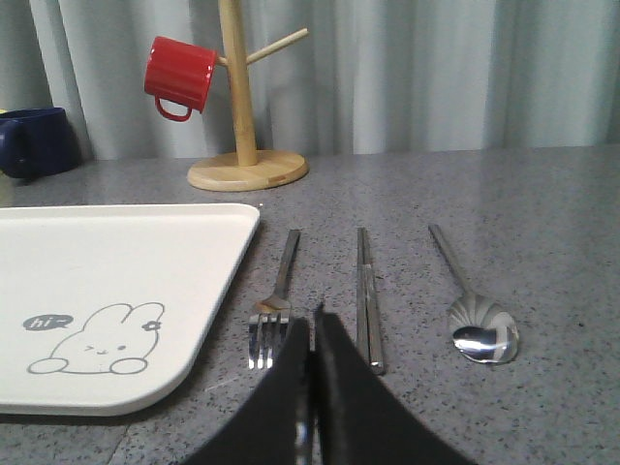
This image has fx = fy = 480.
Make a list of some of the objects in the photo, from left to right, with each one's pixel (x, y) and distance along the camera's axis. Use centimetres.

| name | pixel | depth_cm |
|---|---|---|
| dark blue mug | [35, 142] | 61.2 |
| white tray | [105, 310] | 32.0 |
| red mug | [179, 72] | 51.1 |
| wooden mug rack | [248, 168] | 57.9 |
| fork | [267, 327] | 26.7 |
| spoon | [480, 328] | 27.1 |

